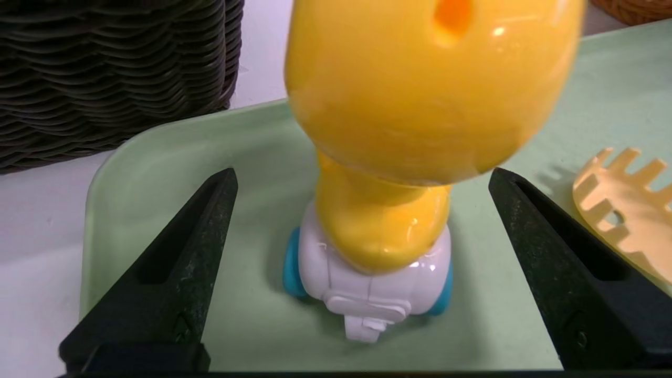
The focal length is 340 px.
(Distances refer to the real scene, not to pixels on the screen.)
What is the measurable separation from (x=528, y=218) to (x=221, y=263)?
114 millimetres

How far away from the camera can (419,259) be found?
107mm

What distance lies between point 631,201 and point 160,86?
0.204 m

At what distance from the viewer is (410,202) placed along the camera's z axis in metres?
0.096

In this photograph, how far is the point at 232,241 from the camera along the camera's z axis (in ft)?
0.479

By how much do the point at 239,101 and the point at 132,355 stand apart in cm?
15.2

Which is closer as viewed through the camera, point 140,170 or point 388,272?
point 388,272

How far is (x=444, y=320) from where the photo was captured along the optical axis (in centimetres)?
13.0

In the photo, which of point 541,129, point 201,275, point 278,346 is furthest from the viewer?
point 541,129

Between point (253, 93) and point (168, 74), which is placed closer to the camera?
point (168, 74)

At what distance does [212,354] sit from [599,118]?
224 mm

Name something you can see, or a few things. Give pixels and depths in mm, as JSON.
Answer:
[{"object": "yellow duck toy", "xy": [415, 105], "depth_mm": 50}]

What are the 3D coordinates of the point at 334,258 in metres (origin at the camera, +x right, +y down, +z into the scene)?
(0.001, 0.023, 0.109)

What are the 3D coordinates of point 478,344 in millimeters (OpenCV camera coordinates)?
(54, 59, 126)

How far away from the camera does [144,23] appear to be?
0.098m

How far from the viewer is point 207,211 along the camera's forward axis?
96 millimetres

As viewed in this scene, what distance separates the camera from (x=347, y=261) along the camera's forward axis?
0.335 feet

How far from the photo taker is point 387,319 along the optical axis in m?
0.110
